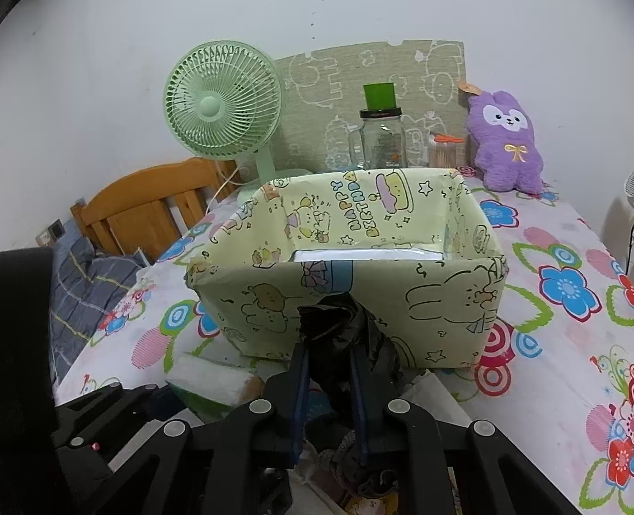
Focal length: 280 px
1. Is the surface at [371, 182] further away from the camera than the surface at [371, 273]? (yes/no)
Yes.
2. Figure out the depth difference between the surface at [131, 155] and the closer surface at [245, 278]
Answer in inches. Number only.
22
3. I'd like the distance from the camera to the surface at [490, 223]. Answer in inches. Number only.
13
